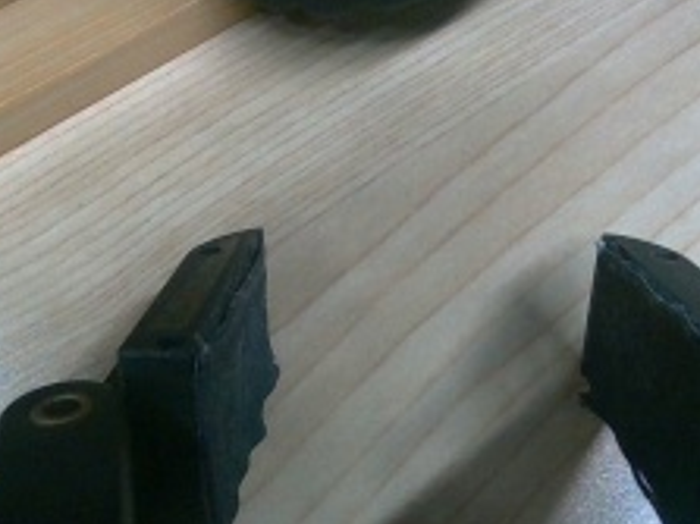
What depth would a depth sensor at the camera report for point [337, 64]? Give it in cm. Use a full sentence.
Point [337, 64] lies at roughly 13.1 cm from the camera.
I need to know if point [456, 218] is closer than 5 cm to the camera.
no
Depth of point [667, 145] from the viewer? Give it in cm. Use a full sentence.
The depth of point [667, 145] is 12.3 cm.
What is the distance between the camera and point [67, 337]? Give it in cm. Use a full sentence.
Along the camera's viewing axis, point [67, 337] is 11.0 cm out.
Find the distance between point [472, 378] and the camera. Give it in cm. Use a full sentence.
Point [472, 378] has a depth from the camera of 10.6 cm.
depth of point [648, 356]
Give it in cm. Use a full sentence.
From the viewpoint of this photo, point [648, 356] is 7.8 cm away.
